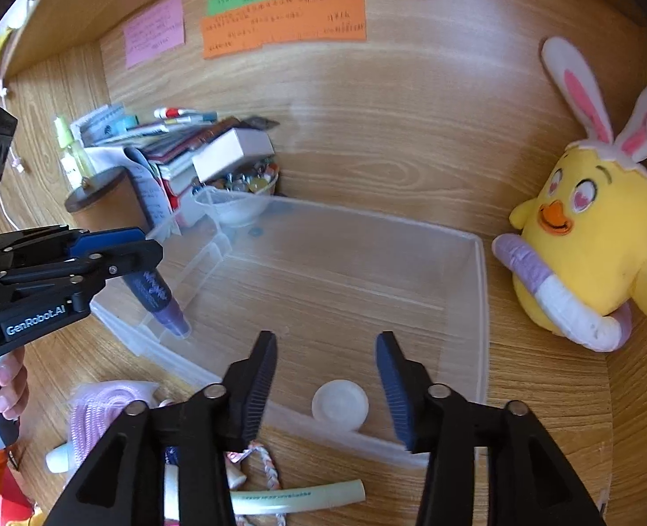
Query: Estimate, in the real 3D scene, the distance from the storage bin seen at (x=478, y=288) to the marker seen at (x=151, y=291). Report lengths in mm.
Result: roughly 216 mm
Query: Estimate, in the real 3D scene, the distance from the spot at (x=418, y=383) to the desk seen at (x=374, y=132). Report lengths in mm.
Result: roughly 270 mm
Query: Estimate, in the real 3D scene, the distance from the small bottle seen at (x=340, y=404) to the spot at (x=280, y=238). Report lengths in mm.
Result: roughly 174 mm
Query: Estimate, in the real 3D scene, the distance from the spot at (x=408, y=312) to the spot at (x=214, y=231). Report lengths in mm.
Result: roughly 216 mm
Query: Estimate, in the real 3D scene, the distance from the spot at (x=253, y=320) to the spot at (x=326, y=186). Report lengths in mm.
Result: roughly 195 mm
Query: How much farther than the storage bin seen at (x=478, y=288) is the desk seen at (x=374, y=132) from the camera in mm?
Result: roughly 126 mm
Query: Tell me how much more distant the marker seen at (x=151, y=291) is than the small bottle seen at (x=340, y=404). Report lengths in mm.
Result: roughly 37 mm
Query: Figure out the depth difference between the spot at (x=214, y=231) and the closer spot at (x=408, y=312)
Report lengths in mm.
Result: roughly 57 mm
